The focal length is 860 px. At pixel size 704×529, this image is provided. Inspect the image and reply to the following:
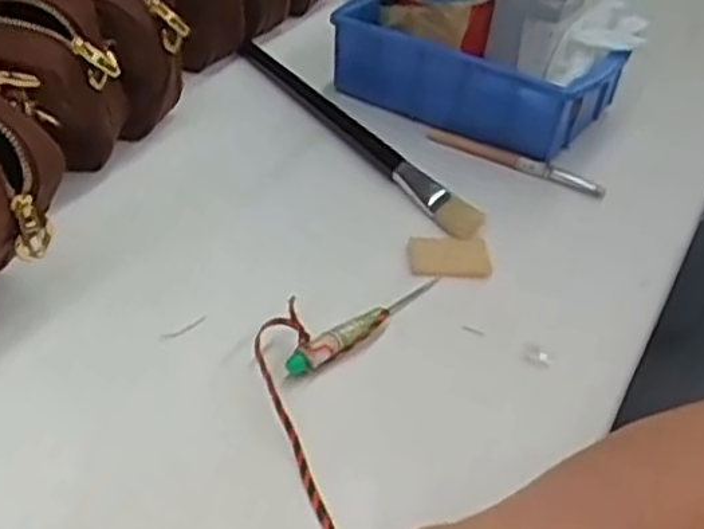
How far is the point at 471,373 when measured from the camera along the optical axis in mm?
442

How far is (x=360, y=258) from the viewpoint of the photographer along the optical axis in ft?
1.693

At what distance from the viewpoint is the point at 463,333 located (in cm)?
46.6

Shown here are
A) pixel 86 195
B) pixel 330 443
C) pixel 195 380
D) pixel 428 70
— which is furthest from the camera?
pixel 428 70

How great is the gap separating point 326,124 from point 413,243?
0.147 metres

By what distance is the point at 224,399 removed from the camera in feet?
1.382

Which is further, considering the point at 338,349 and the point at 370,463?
the point at 338,349

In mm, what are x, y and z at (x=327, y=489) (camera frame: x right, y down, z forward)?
(-11, 98, 373)

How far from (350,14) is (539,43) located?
0.146 m

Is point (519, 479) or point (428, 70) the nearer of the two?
point (519, 479)

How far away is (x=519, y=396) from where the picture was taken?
442 mm

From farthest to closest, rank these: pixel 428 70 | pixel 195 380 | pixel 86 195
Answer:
1. pixel 428 70
2. pixel 86 195
3. pixel 195 380

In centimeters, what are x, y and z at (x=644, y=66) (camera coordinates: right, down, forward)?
(22.3, -15.1, 66.5)

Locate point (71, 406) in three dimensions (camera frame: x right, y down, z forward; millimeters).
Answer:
(-145, 73, 439)

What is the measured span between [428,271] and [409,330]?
6.0cm

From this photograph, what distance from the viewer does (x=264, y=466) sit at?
417 millimetres

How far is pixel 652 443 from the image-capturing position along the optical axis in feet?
0.960

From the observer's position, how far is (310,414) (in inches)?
15.73

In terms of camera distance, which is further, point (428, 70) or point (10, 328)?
point (428, 70)

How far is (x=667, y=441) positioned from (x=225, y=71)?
495mm

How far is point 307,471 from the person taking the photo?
14.94 inches

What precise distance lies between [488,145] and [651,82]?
178mm

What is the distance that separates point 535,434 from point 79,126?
31.9 cm
